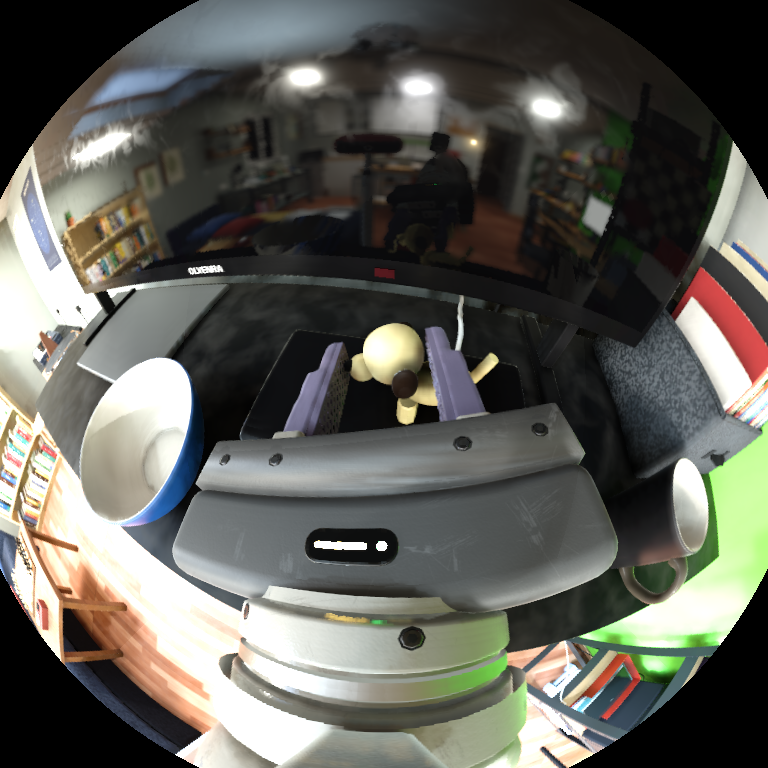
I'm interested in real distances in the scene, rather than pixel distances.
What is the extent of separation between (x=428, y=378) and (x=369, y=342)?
1.62 inches

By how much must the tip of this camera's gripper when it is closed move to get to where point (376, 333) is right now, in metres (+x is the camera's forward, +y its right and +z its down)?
(-0.022, -0.005, -0.005)

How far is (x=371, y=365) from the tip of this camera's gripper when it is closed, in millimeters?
25

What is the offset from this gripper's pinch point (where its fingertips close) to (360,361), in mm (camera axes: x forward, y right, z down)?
(-15, -14, 9)

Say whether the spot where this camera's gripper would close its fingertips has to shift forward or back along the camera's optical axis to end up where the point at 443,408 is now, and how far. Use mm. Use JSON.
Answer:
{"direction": "back", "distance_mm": 60}

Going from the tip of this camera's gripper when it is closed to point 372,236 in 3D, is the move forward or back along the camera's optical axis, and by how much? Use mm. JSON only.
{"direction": "forward", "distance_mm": 22}

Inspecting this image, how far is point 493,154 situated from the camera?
10.5 cm

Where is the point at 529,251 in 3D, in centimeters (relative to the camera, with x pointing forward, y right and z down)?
(15.3, 10.9, -9.9)

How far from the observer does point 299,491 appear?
0.184 ft

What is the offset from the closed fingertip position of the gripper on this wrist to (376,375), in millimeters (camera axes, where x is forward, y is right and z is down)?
(-18, -6, 16)

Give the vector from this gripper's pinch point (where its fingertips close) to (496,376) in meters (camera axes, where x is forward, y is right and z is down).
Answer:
(0.049, 0.092, 0.014)

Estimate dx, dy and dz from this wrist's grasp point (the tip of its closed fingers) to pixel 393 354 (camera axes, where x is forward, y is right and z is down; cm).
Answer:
(-2.8, 0.3, 0.6)

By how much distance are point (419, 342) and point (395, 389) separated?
1.08 inches

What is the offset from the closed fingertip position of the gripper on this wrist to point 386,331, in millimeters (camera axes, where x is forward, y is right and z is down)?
(-24, 0, -6)

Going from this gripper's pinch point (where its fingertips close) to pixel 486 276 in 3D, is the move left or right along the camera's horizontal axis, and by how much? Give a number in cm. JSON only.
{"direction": "right", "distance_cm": 8.0}

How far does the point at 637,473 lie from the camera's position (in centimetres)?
17.3

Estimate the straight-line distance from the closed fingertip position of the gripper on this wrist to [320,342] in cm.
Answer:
8.7

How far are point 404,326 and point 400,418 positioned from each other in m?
0.064

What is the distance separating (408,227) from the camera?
0.533 feet

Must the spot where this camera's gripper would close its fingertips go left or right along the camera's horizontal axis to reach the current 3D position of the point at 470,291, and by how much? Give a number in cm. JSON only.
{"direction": "right", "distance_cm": 7.0}
